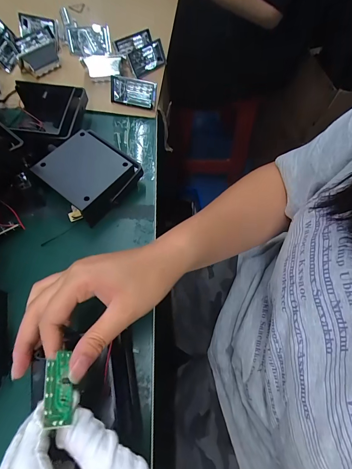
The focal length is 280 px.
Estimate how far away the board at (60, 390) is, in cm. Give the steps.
Edge pixels: (59, 351), (58, 427)
Actual size ≈ 5.1 cm
Size in the image = sqrt((59 - 58)^2 + (427 - 351)^2) = 76 px
Distance from the camera = focal length * actual size / size in the image = 280 * 5.1 / 76 = 18.8 cm
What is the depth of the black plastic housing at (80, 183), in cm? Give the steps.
Edge pixels: (61, 144), (121, 201)
Actual size ≈ 9.8 cm
Size in the image = sqrt((121 - 61)^2 + (201 - 144)^2) = 83 px
Distance from the camera = focal length * actual size / size in the image = 280 * 9.8 / 83 = 33.1 cm
